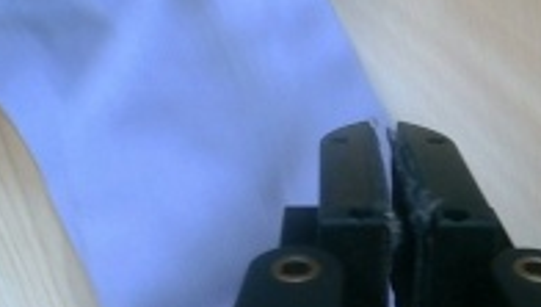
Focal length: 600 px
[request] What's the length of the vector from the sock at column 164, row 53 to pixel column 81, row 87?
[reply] Close to 2.5 centimeters.
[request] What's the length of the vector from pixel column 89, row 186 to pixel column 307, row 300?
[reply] Close to 11.5 centimeters.
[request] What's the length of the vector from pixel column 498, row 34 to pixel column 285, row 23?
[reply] Close to 6.7 centimeters.
